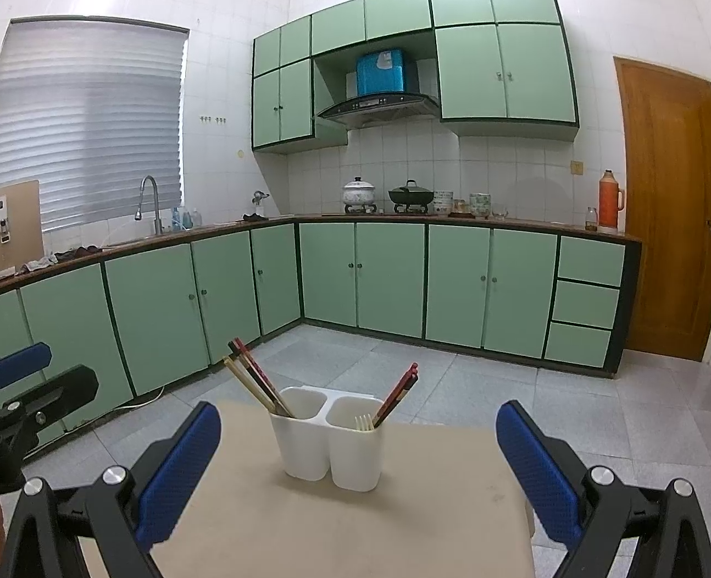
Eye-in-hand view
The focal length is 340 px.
Prompt: Estimate depth: the surface at column 208, row 163. Use feet.
Response: 7.2

Prompt: What is the Euclidean distance between the surface at column 469, row 44 and the surface at column 583, row 196 in feet?
Response: 3.9

Prompt: In this picture, how far from the camera is the surface at column 527, row 192 in feet?
Response: 6.4

Prompt: Find the distance between the surface at column 238, row 438 and the camera. Use feet.
Response: 1.7

Prompt: The surface at column 365, row 266 and the surface at column 294, row 169: how much farther off is the second one in feet?
Response: 2.5

Prompt: Report the depth value at the surface at column 469, row 44. Use feet.
Response: 4.9

Prompt: Give the depth of the surface at column 583, row 196 relative to the camera. Use feet.
Response: 5.8

